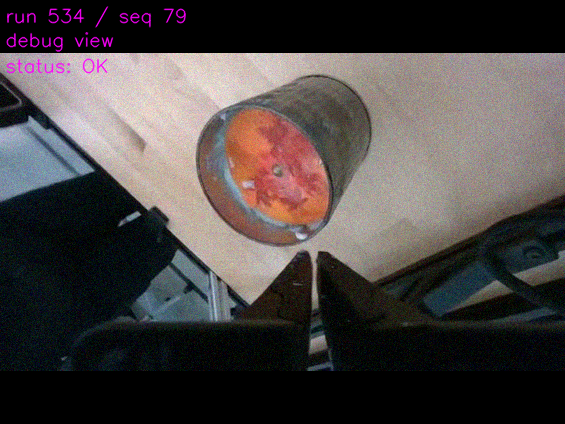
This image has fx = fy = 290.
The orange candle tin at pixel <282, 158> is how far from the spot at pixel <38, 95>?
about 36 centimeters

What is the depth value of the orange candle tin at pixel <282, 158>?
about 14 centimeters

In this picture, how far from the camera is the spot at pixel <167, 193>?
about 32 centimeters

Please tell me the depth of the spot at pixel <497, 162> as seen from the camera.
about 17 centimeters

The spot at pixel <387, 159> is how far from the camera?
about 20 centimeters

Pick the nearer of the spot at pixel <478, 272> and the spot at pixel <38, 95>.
the spot at pixel <478, 272>

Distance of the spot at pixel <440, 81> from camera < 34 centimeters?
yes

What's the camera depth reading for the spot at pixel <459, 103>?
about 16 centimeters

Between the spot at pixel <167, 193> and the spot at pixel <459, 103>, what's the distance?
about 28 centimeters

